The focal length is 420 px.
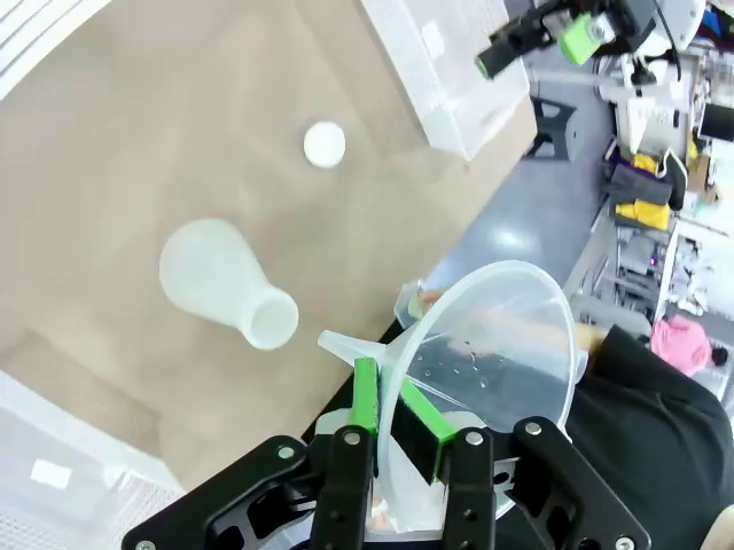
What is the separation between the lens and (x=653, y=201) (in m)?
3.020

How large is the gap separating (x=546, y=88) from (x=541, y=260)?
1.361 meters

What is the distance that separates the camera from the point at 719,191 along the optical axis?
114.43 inches

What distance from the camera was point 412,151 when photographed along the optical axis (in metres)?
0.590

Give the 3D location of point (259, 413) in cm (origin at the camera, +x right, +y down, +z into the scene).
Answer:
(-15.2, 18.4, 54.7)

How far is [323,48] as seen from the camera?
0.443 m

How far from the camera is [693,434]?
1.369ft

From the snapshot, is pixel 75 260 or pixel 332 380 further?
pixel 332 380

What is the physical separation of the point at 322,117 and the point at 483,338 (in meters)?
0.382

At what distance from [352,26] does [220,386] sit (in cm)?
48.3

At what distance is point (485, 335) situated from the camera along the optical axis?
0.184 metres

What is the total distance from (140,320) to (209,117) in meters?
0.226

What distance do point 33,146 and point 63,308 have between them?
0.162 m

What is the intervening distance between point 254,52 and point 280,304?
0.914ft

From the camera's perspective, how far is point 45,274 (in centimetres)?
31.6

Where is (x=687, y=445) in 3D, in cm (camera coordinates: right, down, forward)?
(42.8, 22.1, 41.0)

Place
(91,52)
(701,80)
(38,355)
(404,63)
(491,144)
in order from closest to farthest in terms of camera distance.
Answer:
(91,52), (38,355), (404,63), (491,144), (701,80)

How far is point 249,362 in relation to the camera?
0.512m

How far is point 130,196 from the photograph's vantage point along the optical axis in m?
0.357

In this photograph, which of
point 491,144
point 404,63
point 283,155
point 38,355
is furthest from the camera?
point 491,144

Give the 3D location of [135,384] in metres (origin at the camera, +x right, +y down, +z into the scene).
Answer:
(-0.265, 0.118, 0.413)

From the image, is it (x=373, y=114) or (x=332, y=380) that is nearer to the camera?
(x=373, y=114)

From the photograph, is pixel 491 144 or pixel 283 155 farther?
pixel 491 144
